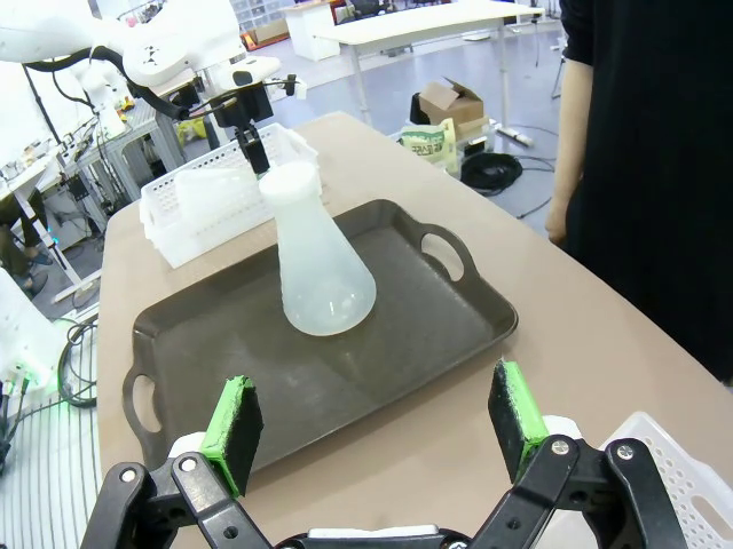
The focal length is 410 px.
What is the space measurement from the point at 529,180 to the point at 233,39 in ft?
6.283

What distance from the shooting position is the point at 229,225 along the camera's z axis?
1.973ft

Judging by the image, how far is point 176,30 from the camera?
1.466ft

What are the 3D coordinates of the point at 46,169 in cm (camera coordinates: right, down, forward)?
(-194.5, -69.0, 191.6)

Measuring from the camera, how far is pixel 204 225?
577 millimetres

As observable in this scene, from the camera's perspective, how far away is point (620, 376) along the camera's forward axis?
1.115 ft

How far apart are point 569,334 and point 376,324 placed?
0.204 meters

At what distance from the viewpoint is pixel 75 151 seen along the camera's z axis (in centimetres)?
196.2

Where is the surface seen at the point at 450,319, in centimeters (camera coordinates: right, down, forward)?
(8.6, 3.7, 42.9)

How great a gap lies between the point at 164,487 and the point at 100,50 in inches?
25.21

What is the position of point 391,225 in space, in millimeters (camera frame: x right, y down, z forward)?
(31, -78, 558)

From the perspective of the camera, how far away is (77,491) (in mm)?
493

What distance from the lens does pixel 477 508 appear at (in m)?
0.290

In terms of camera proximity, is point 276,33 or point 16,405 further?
point 276,33

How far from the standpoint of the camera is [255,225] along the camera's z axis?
24.78 inches

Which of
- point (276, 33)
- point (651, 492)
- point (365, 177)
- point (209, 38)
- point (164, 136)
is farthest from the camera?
point (276, 33)

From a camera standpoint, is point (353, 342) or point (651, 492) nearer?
point (651, 492)

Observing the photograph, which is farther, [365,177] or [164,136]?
[164,136]

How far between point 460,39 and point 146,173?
415.2 centimetres

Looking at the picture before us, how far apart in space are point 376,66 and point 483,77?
50.33 inches

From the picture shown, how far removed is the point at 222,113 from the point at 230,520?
0.593m

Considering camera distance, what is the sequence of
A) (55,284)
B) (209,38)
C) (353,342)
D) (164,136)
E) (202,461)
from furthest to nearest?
(55,284) → (164,136) → (209,38) → (353,342) → (202,461)

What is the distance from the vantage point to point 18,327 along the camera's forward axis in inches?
23.84
